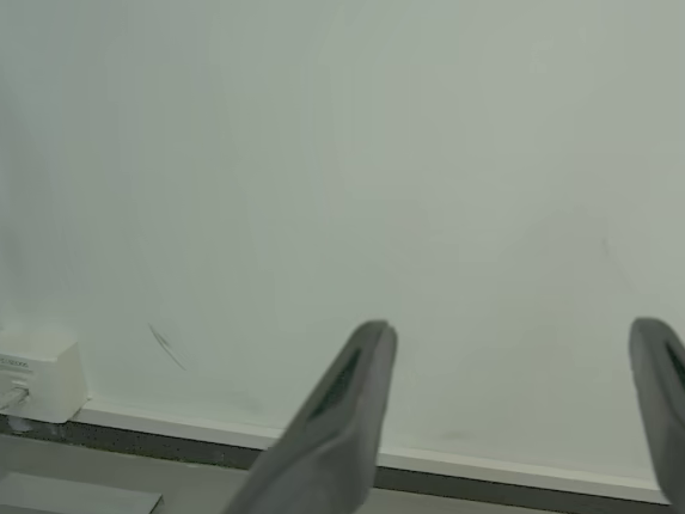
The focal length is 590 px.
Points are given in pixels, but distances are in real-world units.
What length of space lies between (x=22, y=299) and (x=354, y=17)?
496 millimetres

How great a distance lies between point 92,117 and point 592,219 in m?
0.492

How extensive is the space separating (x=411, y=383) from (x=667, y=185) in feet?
1.159

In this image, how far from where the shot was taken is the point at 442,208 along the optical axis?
575 mm

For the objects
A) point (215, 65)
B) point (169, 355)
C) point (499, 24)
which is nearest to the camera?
point (499, 24)

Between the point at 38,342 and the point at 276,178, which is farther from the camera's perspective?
the point at 38,342

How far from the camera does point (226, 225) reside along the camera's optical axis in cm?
64.5

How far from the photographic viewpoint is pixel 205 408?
75.5 cm

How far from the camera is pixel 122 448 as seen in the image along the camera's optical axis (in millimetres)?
798

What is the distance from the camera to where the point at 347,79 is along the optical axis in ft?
1.811

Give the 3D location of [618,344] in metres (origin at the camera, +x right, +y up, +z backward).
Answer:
(0.296, -0.095, -0.580)

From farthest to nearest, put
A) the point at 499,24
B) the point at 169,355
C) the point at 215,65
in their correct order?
the point at 169,355
the point at 215,65
the point at 499,24

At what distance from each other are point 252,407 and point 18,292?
0.933ft

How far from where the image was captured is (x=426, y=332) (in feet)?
2.084

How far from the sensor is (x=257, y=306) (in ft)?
2.219

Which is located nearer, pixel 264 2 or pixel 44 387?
pixel 264 2

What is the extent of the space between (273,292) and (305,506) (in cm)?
59.4

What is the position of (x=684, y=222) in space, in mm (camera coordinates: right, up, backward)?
(330, 36, -512)

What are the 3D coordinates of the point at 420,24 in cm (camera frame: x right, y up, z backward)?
(6.8, 20.2, -51.6)

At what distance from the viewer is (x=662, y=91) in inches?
18.68

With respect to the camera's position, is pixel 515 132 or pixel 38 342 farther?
pixel 38 342

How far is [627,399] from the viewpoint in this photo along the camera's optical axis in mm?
606

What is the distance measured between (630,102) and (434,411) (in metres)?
0.405
